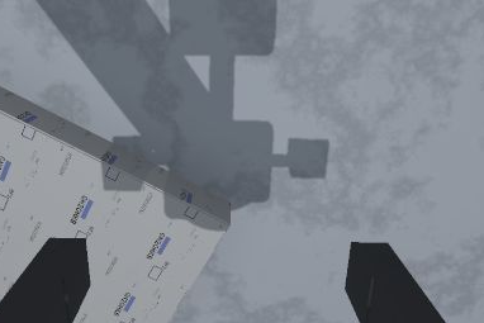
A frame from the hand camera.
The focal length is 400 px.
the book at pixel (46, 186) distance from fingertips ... 15.5 centimetres
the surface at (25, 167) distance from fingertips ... 16.1 centimetres
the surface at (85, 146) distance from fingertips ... 14.4 centimetres
